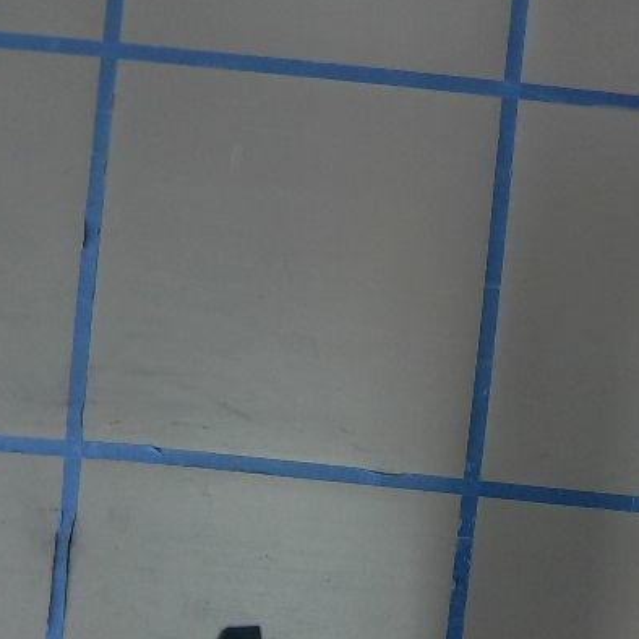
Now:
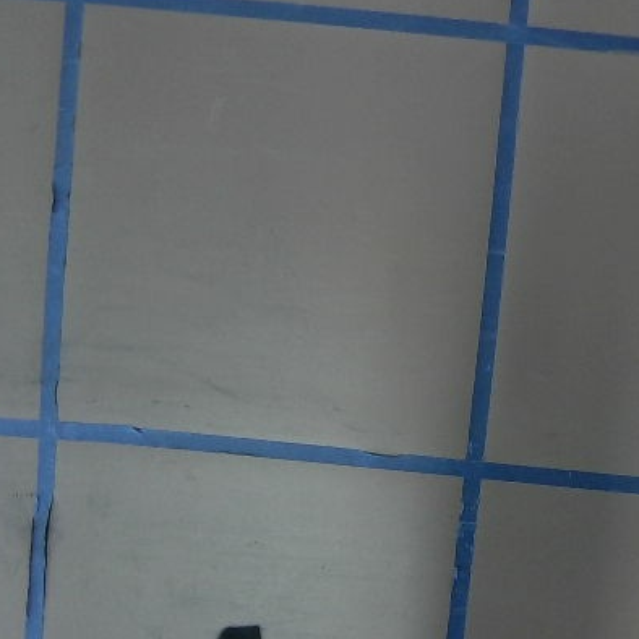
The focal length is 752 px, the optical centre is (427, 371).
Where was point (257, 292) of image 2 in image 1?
[271, 322]
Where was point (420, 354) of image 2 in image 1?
[422, 379]
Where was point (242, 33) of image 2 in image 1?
[261, 87]
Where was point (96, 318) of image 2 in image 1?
[121, 345]
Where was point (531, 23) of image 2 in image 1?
[524, 80]
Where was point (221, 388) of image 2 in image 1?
[236, 410]
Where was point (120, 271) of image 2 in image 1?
[145, 302]
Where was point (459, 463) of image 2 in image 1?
[458, 481]
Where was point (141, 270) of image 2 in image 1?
[165, 300]
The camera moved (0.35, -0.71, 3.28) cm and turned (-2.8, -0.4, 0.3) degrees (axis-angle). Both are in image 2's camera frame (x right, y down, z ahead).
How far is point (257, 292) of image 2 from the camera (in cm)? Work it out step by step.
Match in image 1: (271, 322)
Lens distortion: small
Corrected for the turn = (271, 322) rotated by (2.8, 0.4, -0.3) degrees = (275, 286)
Shift in x = 275 − 257 = 18 px
Pixels from centre = 275 − 427 = -152 px
Depth = (focal length × move right − pixels from centre × move ahead) ÷ shift = (752 × 0.35 − (-152) × 3.28) ÷ 18 = (263.2 − (-498.56)) ÷ 18 = 761.76 ÷ 18 = 42.3 cm
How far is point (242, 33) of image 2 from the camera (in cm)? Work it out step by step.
Match in image 1: (261, 87)
Lens distortion: small
Corrected for the turn = (261, 87) rotated by (2.8, 0.4, -0.3) degrees = (262, 46)
Shift in x = 262 − 242 = 20 px
Pixels from centre = 262 − 427 = -165 px
Depth = (focal length × move right − pixels from centre × move ahead) ÷ shift = (752 × 0.35 − (-165) × 3.28) ÷ 20 = (263.2 − (-541.2)) ÷ 20 = 804.4 ÷ 20 = 40.2 cm
